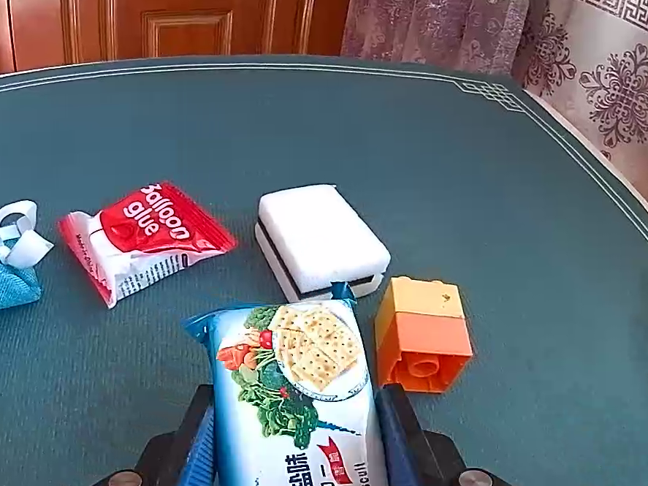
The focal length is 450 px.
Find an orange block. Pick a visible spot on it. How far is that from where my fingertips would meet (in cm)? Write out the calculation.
Where the fingertips would meet: pixel (303, 396), depth ≈ 13.1 cm
Orange block: pixel (420, 327), depth ≈ 17.6 cm
Ahead = object depth - fingertip depth = 17.6 - 13.1 = 4.5 cm
Right of the fingertips ≈ 4.6 cm
Down from the fingertips ≈ -1.5 cm
Total distance = √(ahead² + right² + down²) = √(4.5² + 4.6² + (-1.5)²) = 6.6 cm
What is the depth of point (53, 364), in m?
0.17
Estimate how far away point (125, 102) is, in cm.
33.6
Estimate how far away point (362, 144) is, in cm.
33.0
